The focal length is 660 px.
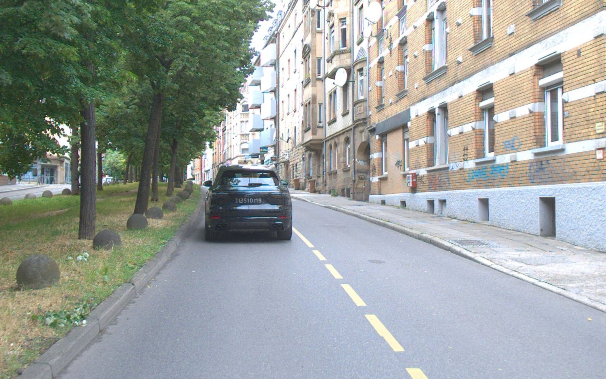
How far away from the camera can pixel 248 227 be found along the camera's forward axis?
1384cm

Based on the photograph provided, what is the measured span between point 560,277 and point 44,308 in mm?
7598

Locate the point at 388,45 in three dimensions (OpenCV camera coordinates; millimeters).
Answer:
(3826, -6185, 29793)

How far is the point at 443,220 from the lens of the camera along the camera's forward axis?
20.5 metres

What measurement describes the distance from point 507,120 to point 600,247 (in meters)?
5.24

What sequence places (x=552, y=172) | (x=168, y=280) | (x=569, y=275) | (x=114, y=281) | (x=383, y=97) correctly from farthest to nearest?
(x=383, y=97)
(x=552, y=172)
(x=569, y=275)
(x=168, y=280)
(x=114, y=281)

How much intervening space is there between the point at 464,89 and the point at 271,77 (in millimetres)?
50626

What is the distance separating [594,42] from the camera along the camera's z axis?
13665 millimetres

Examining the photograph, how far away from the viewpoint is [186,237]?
1595 cm

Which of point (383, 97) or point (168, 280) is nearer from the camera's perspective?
point (168, 280)

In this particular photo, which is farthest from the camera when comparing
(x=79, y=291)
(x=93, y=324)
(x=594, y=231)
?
(x=594, y=231)

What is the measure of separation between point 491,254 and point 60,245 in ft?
26.7

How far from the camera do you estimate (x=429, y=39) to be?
24389 mm

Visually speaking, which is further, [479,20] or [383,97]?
[383,97]

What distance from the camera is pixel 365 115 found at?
34.0 m

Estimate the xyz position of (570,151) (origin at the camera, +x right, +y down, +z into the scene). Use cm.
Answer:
(584, -79, 1469)

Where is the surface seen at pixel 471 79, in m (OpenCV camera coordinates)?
(5.08, -3.16, 20.08)

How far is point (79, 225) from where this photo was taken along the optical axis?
1579cm

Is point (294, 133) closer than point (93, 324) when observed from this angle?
No

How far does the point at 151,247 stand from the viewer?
1161cm

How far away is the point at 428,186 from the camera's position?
80.0 feet

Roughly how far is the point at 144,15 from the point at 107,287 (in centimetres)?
652

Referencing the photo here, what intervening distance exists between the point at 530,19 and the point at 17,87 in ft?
39.6
